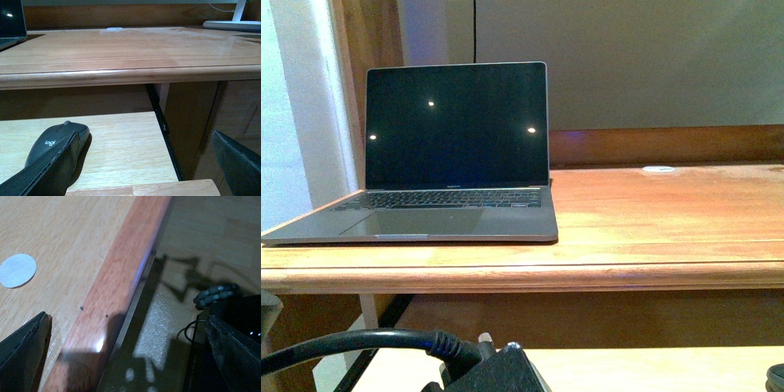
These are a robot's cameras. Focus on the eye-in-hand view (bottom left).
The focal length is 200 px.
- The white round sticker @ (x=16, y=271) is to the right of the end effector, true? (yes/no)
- no
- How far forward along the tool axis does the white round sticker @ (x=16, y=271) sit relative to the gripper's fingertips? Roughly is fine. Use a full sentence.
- In the pointing direction, the distance still to close between the jaws and the white round sticker @ (x=16, y=271) is 0.04 m.
